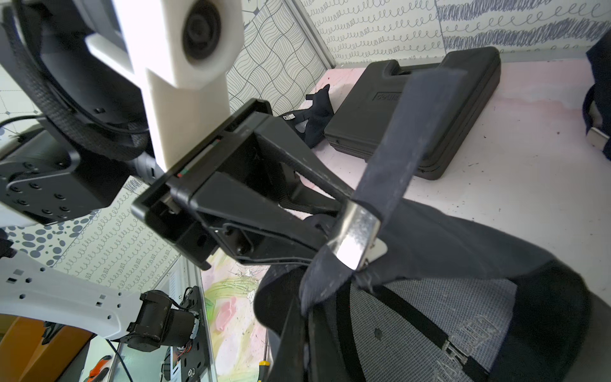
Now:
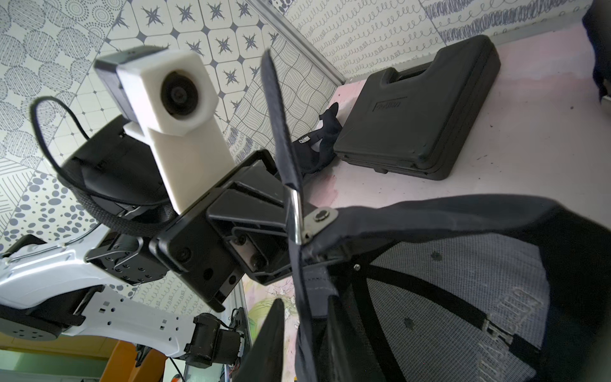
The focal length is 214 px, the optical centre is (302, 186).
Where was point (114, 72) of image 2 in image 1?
moved
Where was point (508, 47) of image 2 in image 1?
[507, 67]
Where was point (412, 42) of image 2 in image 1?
[415, 40]
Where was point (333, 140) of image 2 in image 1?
[323, 123]
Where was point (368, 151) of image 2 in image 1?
[364, 140]
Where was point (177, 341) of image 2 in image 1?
[118, 320]
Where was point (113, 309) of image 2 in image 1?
[28, 280]
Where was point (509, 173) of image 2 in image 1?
[498, 182]
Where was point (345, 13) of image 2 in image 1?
out of view
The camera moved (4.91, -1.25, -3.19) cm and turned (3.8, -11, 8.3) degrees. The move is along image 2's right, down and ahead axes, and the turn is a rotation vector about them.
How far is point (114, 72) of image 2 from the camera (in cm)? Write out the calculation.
Same point in image 1: it moved, so can't triangulate
Estimated depth ≈ 9.5 cm
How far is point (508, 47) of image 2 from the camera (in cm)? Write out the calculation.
Same point in image 1: (507, 67)
Lens distortion: small, but non-square pixels can throw off triangulation
Estimated depth ≈ 31.6 cm
